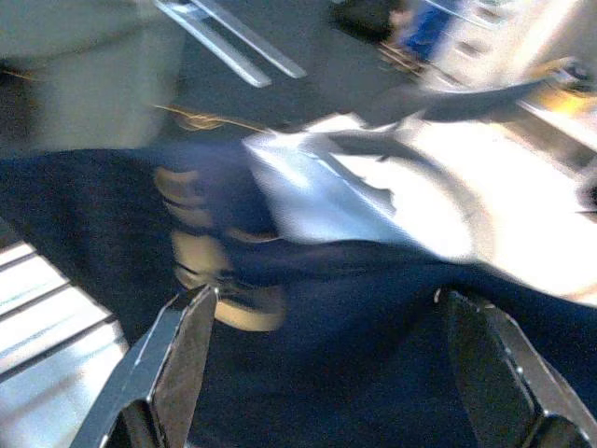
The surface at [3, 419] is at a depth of 66.4 centimeters.
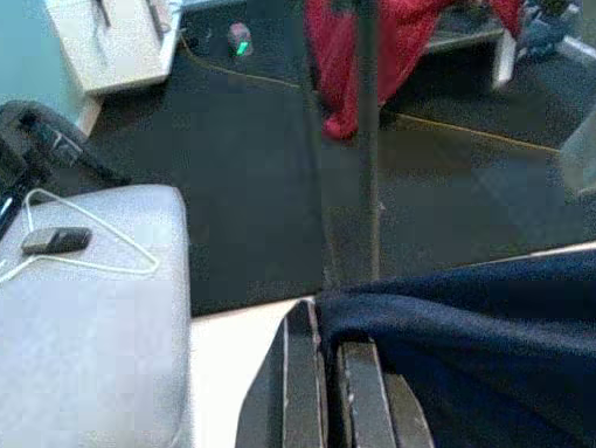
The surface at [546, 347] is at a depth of 8.1 centimeters.
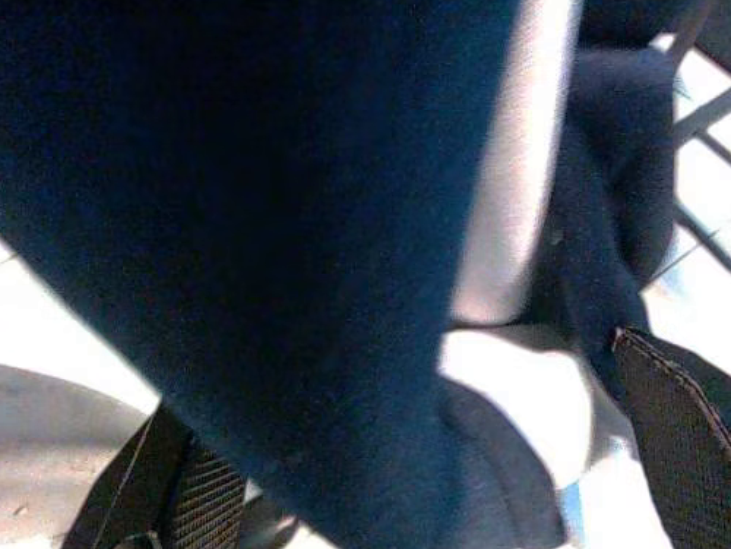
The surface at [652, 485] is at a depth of 9.1 centimeters.
